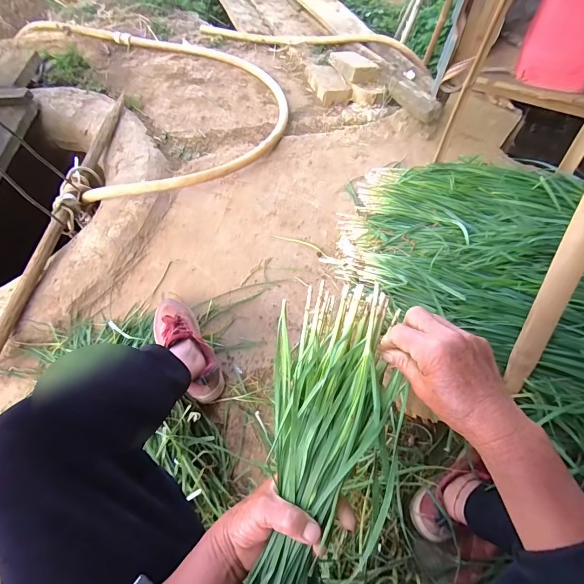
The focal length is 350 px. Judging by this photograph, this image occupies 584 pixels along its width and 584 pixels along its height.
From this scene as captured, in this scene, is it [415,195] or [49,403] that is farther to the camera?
[415,195]

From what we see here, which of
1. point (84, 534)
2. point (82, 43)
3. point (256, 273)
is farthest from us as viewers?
point (82, 43)

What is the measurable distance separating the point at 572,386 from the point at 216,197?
38.65 inches

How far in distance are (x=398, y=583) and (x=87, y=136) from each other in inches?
62.68

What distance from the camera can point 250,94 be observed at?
1397 mm

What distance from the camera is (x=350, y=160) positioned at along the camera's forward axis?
46.27 inches

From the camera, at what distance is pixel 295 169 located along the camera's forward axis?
3.775ft

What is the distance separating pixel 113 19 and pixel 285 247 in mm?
1794

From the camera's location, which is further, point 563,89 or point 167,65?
point 167,65

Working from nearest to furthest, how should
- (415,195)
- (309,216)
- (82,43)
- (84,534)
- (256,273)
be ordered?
1. (84,534)
2. (415,195)
3. (256,273)
4. (309,216)
5. (82,43)

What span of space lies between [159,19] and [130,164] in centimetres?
124.0

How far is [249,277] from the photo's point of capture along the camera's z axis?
3.147 feet

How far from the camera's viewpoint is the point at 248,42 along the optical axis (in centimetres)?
170.0

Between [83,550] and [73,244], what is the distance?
84.2 centimetres

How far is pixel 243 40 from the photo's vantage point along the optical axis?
170.3cm

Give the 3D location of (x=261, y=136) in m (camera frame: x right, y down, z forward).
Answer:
(-0.110, -0.559, 1.250)

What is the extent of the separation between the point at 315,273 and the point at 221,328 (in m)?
0.30

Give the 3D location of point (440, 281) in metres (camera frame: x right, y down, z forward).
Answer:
(0.246, -0.018, 0.574)

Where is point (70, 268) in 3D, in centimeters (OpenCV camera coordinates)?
(-60.1, -6.5, 94.1)

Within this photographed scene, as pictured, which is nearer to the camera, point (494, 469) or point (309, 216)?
point (494, 469)

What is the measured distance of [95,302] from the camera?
914 mm

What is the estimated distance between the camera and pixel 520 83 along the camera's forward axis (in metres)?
1.07

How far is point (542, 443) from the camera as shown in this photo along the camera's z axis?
0.26 meters
